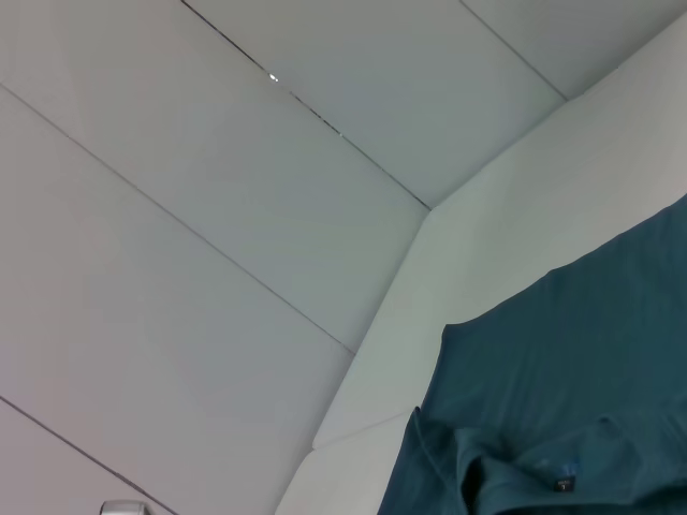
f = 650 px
- What's the range from the camera to the shirt at (x=569, y=408), in cm? Reply in plain English.
- Roughly 53.2 cm from the viewpoint.
- When you look at this picture and think about how far things are from the camera, which would you say is nearer, the spot at pixel (x=377, y=132) or the spot at pixel (x=435, y=392)? Reply in plain English.
- The spot at pixel (x=435, y=392), by the look of it.
- What depth does the camera see the spot at pixel (x=521, y=140) at, in cm? Reply in plain English.
- 115.8 cm from the camera.
- From this vantage point, how far off is the spot at pixel (x=423, y=300), in cm? Reply in plain English.
- I'd estimate 103.7 cm.
- What distance is there between the spot at pixel (x=463, y=64) and the shirt at (x=569, y=408), in cm? Reply in plain English.
- 71.8 cm
- How far from the camera would you say the spot at pixel (x=463, y=64) is, in cm? Reply in plain English.
- 109.4 cm or so.
